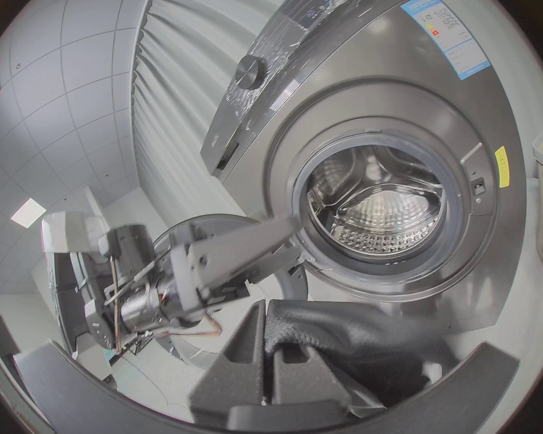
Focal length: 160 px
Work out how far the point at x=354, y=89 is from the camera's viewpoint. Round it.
0.16 m
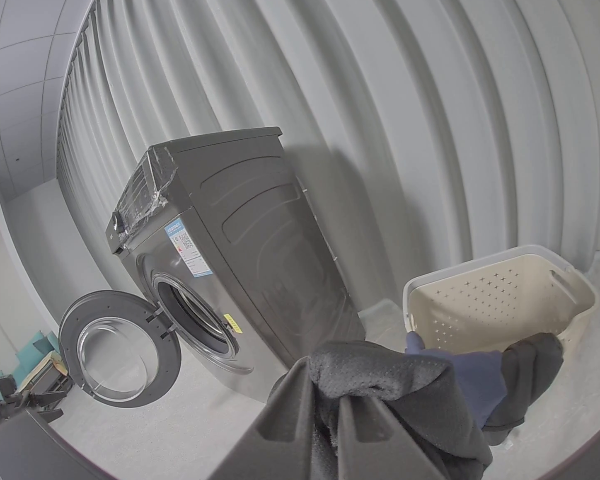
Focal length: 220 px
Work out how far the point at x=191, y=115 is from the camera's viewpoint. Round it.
0.84 m
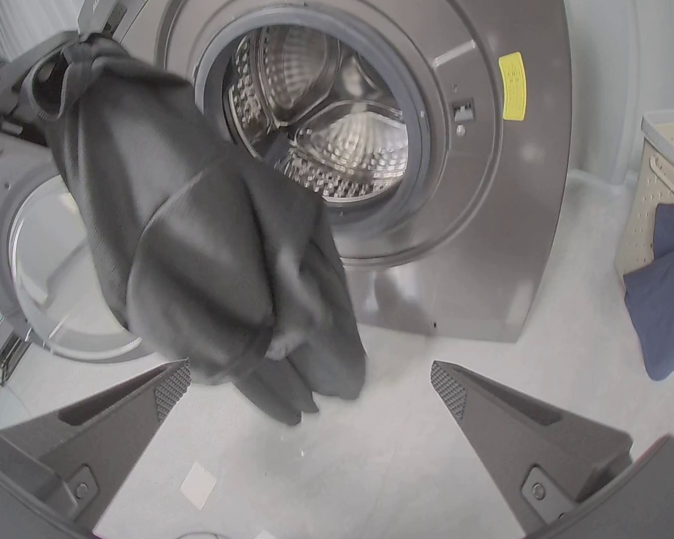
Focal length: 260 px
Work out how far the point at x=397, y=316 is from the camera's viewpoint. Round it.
0.53 m
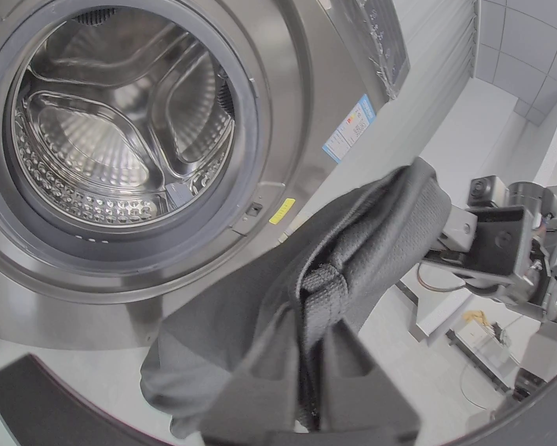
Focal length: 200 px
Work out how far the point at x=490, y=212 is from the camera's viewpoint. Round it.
0.11 m
